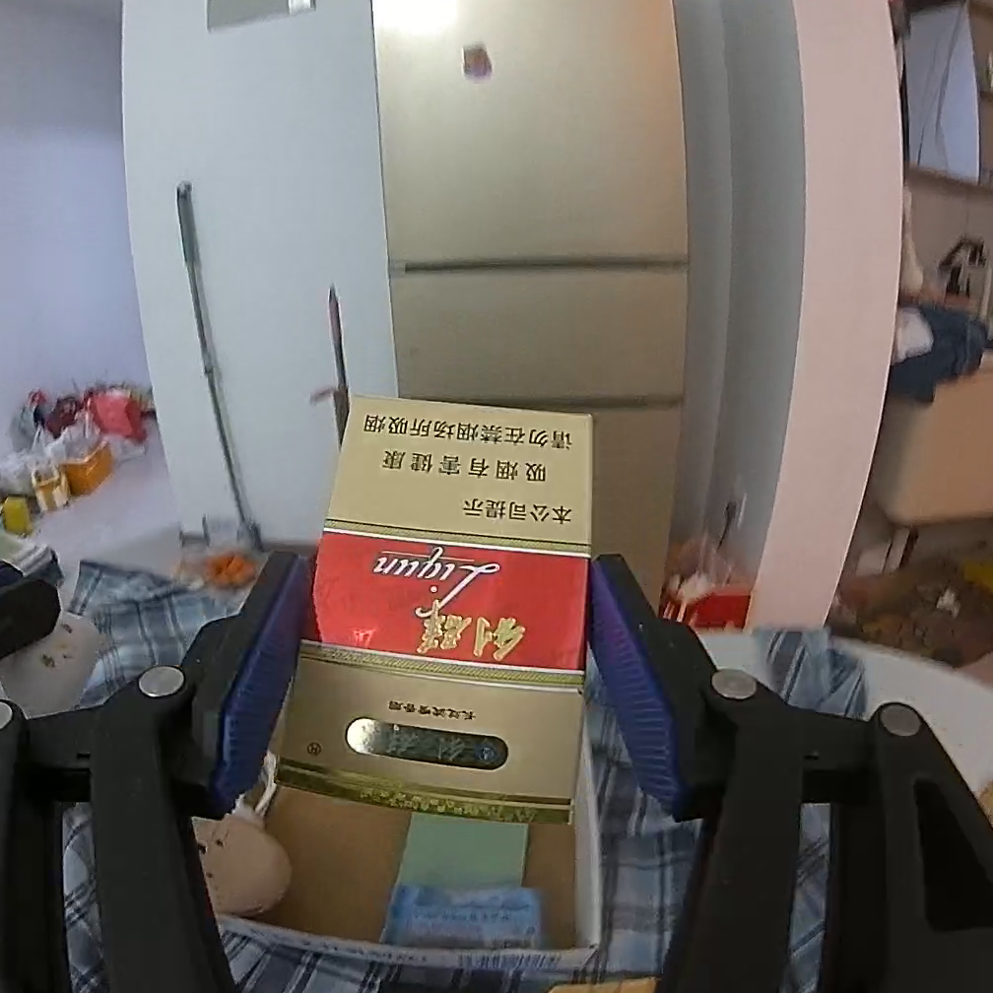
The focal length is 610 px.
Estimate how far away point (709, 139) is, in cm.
132.9
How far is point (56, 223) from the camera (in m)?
2.66
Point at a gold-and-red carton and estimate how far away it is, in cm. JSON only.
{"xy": [439, 682], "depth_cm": 10.3}
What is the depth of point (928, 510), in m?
1.08
